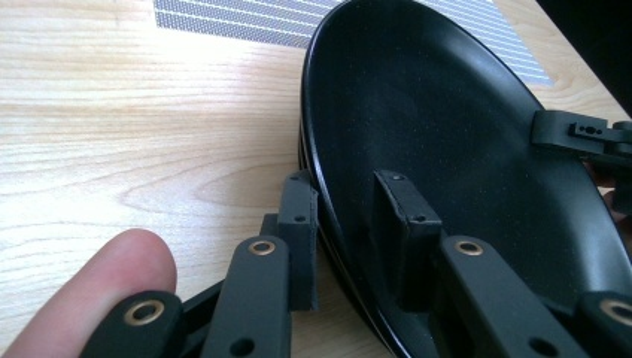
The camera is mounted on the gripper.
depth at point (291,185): 3.7 in
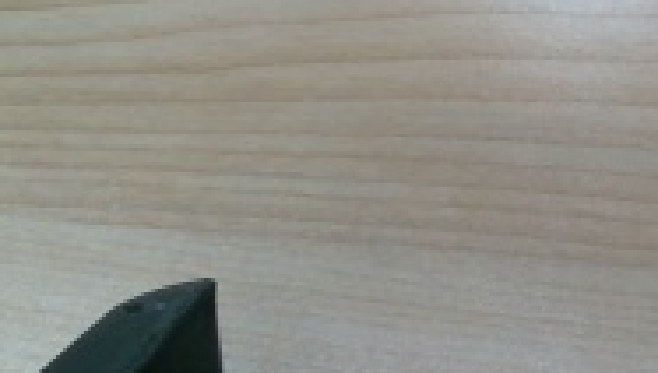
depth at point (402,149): 5.0 in
